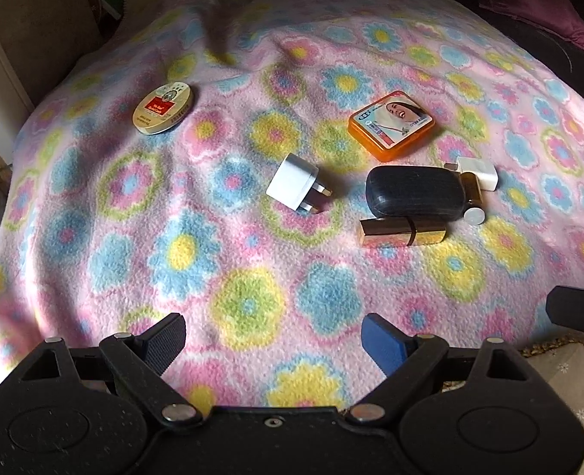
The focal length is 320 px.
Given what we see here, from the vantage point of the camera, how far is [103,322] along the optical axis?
20.6 centimetres

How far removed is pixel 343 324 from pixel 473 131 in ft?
0.94

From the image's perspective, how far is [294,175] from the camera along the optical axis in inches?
9.33

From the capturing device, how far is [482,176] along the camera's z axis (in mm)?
265

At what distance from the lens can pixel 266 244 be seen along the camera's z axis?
23.5 cm

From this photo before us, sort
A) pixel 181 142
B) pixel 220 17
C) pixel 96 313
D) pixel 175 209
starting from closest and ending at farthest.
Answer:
pixel 96 313 < pixel 175 209 < pixel 181 142 < pixel 220 17

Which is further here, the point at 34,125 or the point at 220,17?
the point at 220,17

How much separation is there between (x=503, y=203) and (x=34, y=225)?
0.45 meters

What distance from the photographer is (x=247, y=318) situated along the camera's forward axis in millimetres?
208

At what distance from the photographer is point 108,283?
0.720ft

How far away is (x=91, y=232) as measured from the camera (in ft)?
0.80

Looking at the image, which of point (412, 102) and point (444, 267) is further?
point (412, 102)

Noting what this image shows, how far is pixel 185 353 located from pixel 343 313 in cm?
10.9

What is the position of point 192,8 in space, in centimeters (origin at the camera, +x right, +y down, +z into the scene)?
(-16.3, -39.0, 42.1)

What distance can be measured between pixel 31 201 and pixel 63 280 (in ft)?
0.44

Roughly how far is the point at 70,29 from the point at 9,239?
1.486ft

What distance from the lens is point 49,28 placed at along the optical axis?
0.34m

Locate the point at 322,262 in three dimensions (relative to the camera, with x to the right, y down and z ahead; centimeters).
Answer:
(2.2, 1.8, 22.9)

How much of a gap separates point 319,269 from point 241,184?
0.10 meters

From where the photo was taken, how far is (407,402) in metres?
0.06

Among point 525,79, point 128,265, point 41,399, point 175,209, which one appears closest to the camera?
point 41,399

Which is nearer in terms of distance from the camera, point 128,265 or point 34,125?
point 128,265

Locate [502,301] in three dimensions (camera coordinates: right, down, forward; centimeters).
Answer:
(16.0, 4.7, 20.1)
